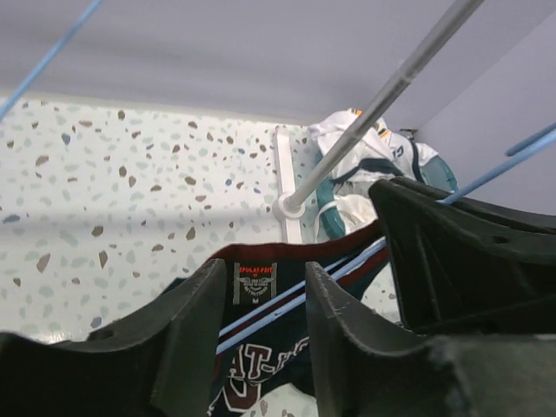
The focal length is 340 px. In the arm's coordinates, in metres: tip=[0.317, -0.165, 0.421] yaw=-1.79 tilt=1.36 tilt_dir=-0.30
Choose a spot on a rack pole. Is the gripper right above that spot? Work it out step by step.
Rack pole: pixel (435, 35)
Where the gripper would land: (168, 357)
Gap right in the image ≈ 0.165 m
Gap up in the image ≈ 0.251 m
Image right, in the arm's axes = (cos(yaw), sin(yaw)) = (cos(-1.79), sin(-1.79)) = (-0.217, -0.976)
Image up, in the arm's axes = (-sin(yaw), cos(yaw)) = (0.976, -0.217)
Move = gap right × image right + gap up × image up = 0.165 × (-0.217, -0.976) + 0.251 × (0.976, -0.217) = (0.209, -0.216) m
New position = tip + move = (0.317, -0.165) + (0.209, -0.216) = (0.526, -0.381) m
Distance to move = √(0.209² + (-0.216)²) = 0.301 m
Lined up (within 0.02 m)? 0.301 ≥ 0.02, so no
